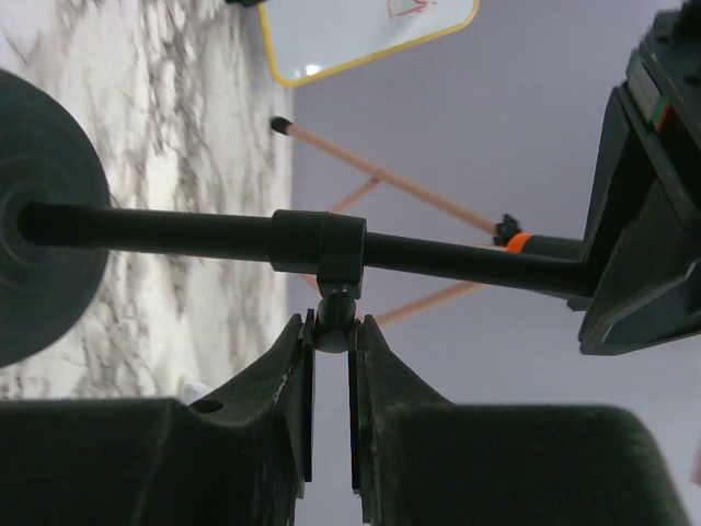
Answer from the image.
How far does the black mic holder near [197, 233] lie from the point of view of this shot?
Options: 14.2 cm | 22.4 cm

14.2 cm

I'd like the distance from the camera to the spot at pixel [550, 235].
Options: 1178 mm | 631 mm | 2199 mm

631 mm

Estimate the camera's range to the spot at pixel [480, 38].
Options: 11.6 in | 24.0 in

24.0 in

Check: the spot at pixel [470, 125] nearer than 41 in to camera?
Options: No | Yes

Yes

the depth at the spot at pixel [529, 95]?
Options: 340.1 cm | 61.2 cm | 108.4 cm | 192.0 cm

61.2 cm

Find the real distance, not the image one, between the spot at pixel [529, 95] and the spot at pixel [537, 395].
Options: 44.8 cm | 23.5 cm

44.8 cm

